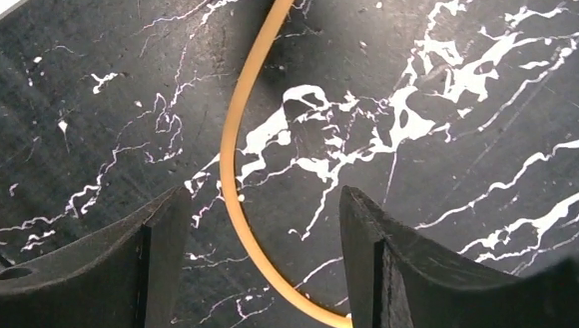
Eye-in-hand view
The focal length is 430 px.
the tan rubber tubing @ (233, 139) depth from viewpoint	8.5 inches
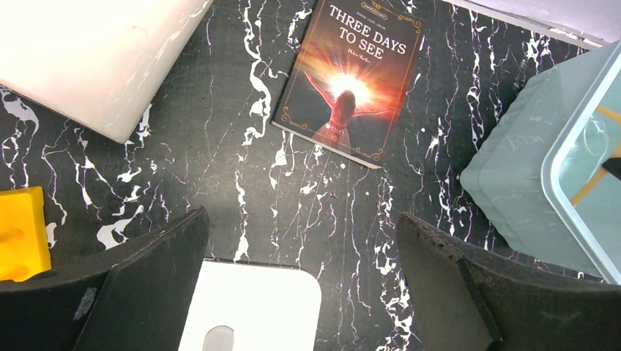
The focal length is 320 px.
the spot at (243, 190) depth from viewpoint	13.7 inches
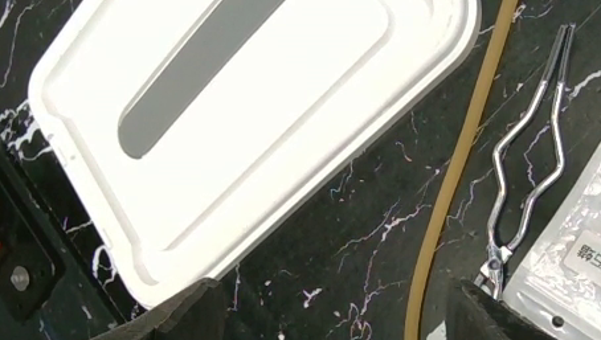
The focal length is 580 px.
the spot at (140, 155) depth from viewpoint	15.4 inches
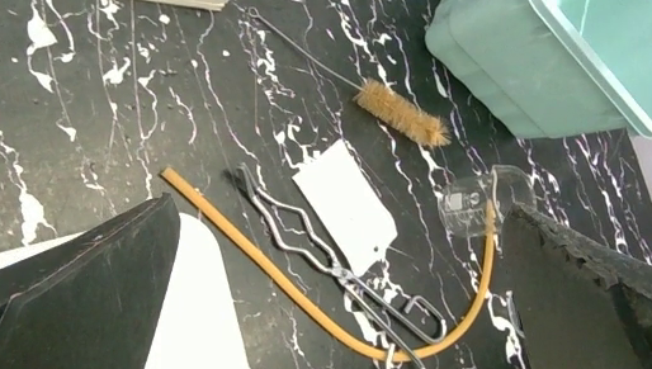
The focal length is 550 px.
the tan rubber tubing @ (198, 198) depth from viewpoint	14.4 inches
